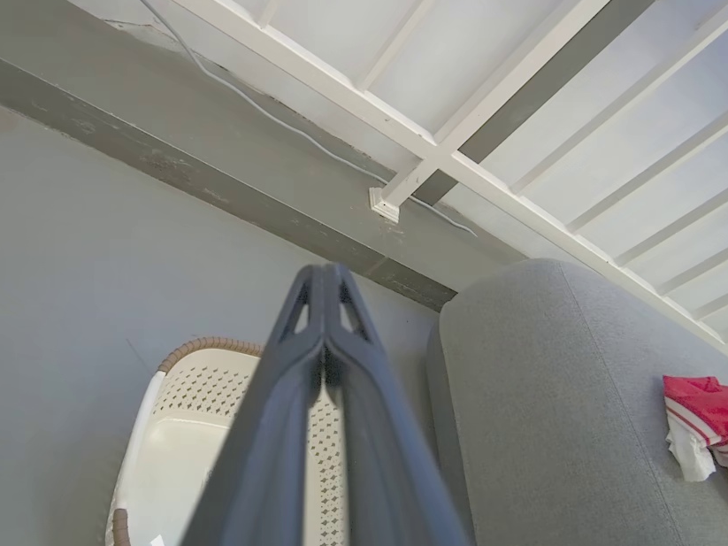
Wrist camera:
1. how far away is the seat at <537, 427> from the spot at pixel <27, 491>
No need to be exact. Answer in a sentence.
It's about 54 cm.
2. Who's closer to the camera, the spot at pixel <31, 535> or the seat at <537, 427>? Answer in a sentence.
The spot at pixel <31, 535> is nearer the lens.
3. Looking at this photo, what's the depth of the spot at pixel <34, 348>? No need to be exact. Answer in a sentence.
The spot at pixel <34, 348> sits about 43 cm away.
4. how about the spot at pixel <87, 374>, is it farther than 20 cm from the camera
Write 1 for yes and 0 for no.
1
